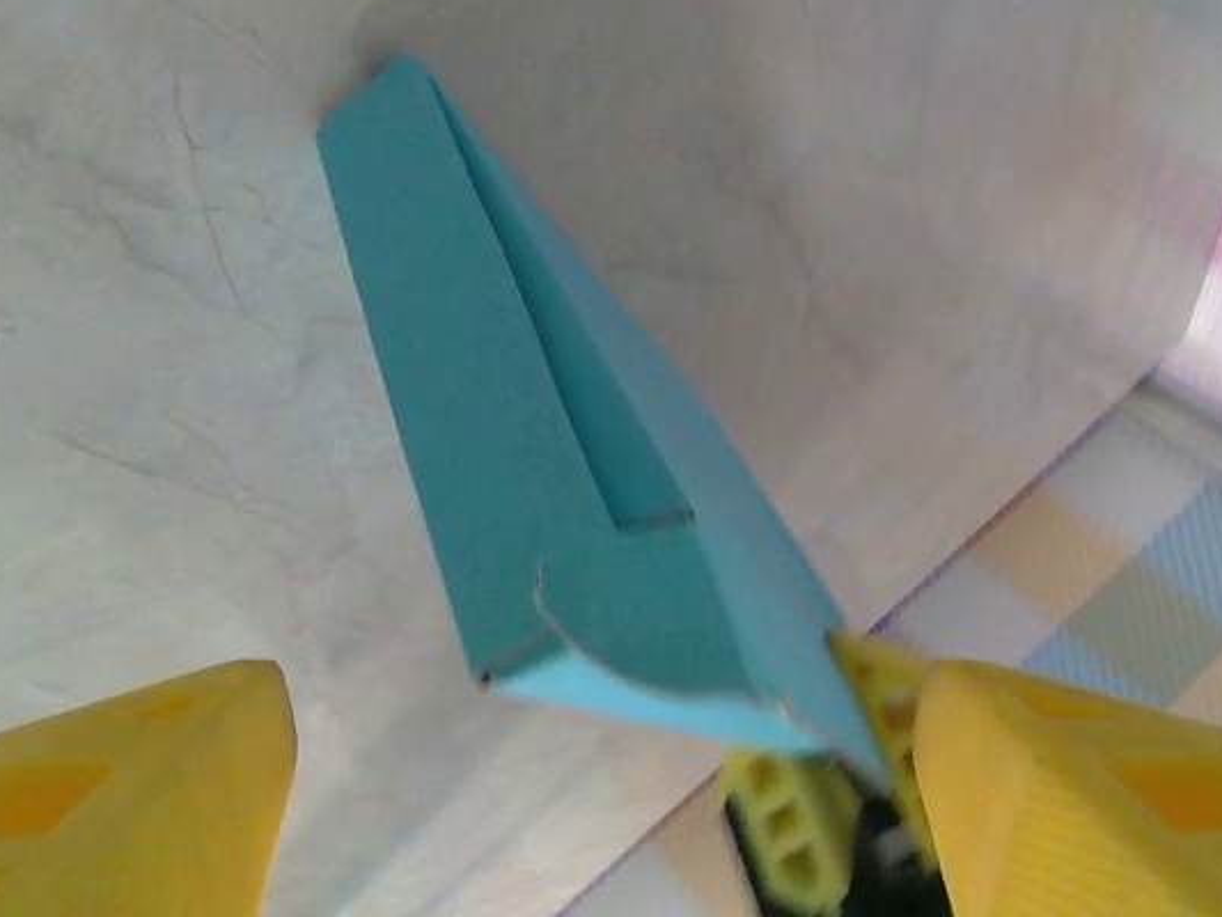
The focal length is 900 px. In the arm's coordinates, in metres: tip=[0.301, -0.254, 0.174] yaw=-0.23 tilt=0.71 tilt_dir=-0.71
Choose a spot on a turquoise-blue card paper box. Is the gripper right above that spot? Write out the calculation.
Turquoise-blue card paper box: pixel (627, 578)
Spot straight below the gripper: (141, 133)
Error right in the picture ≈ 0.020 m
Error up in the picture ≈ -0.019 m
Picture right, in the arm's axes = (cos(yaw), sin(yaw)) = (cos(-0.23), sin(-0.23)) = (0.974, -0.228)
Picture up, in the arm's axes = (-sin(yaw), cos(yaw)) = (0.228, 0.974)
Move = error right · picture right + error up · picture up = 0.020 · (0.974, -0.228) + (-0.019) · (0.228, 0.974) = (0.015, -0.023) m
Target = tip + move = (0.301, -0.254) + (0.015, -0.023) = (0.316, -0.277) m
Distance to move = √(0.015² + (-0.023)²) = 0.027 m
Lined up (within 0.02 m)? 0.027 ≥ 0.02, so no
